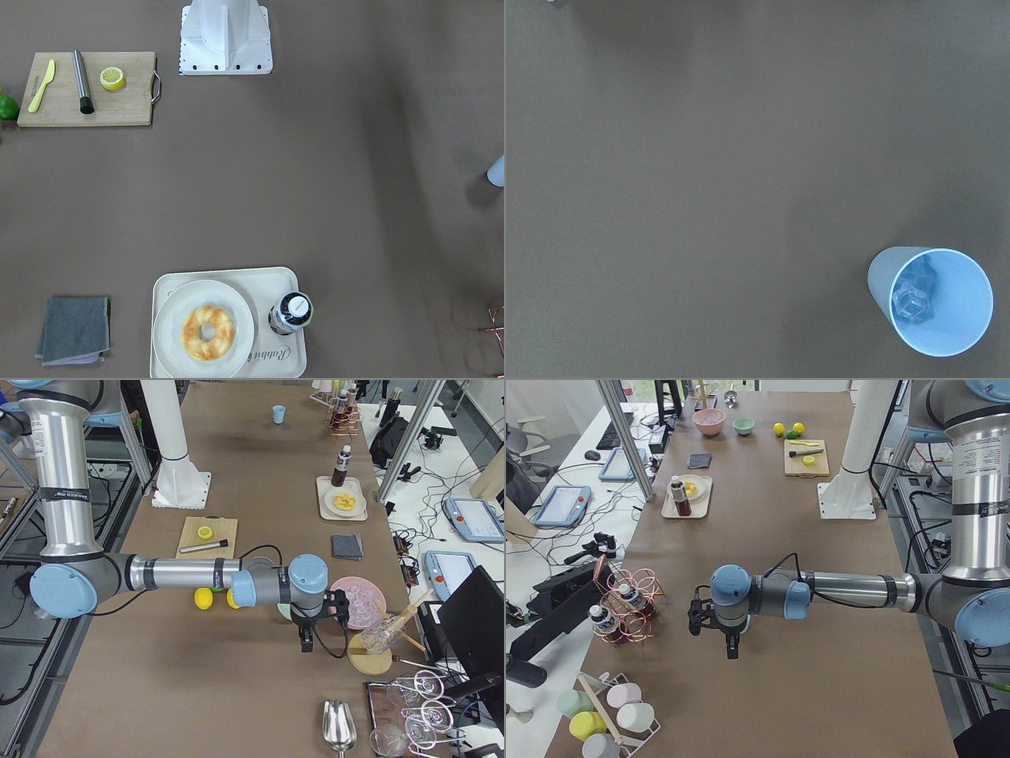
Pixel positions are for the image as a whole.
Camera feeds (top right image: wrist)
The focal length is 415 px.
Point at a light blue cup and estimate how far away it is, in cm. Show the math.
Location: (932, 302)
Edges: (930, 249), (930, 355)
Apparent span = 355 - 249 = 106 px
Physical span ≈ 8.8 cm
Depth = focal length * physical span / apparent span = 415 * 8.8 / 106 = 34.5 cm
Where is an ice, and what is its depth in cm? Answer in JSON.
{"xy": [916, 293], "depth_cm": 36.6}
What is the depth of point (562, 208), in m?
0.36
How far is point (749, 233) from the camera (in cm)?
37.2
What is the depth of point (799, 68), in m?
0.38
